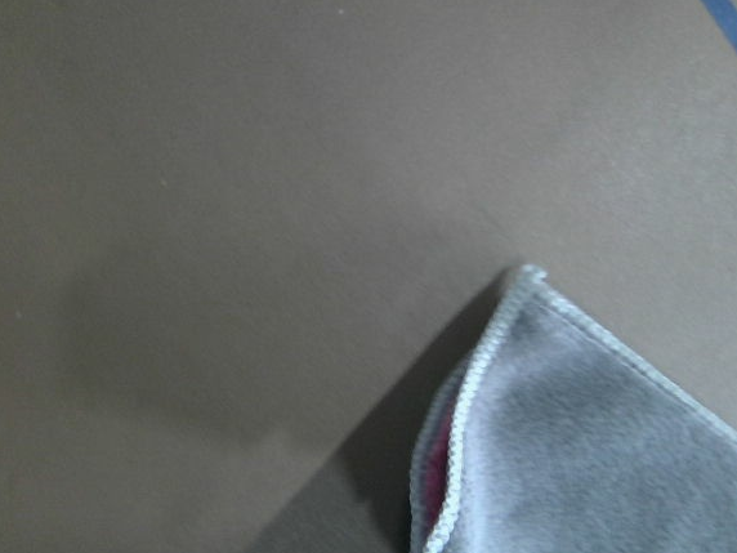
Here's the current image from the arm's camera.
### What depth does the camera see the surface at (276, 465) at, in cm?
18 centimeters.

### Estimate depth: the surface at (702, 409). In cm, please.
21 centimeters.

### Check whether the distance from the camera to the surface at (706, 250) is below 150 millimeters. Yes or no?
No.

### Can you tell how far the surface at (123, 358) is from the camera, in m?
0.17 meters.

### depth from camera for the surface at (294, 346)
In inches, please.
7 inches.

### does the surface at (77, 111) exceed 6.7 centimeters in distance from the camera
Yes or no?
Yes.

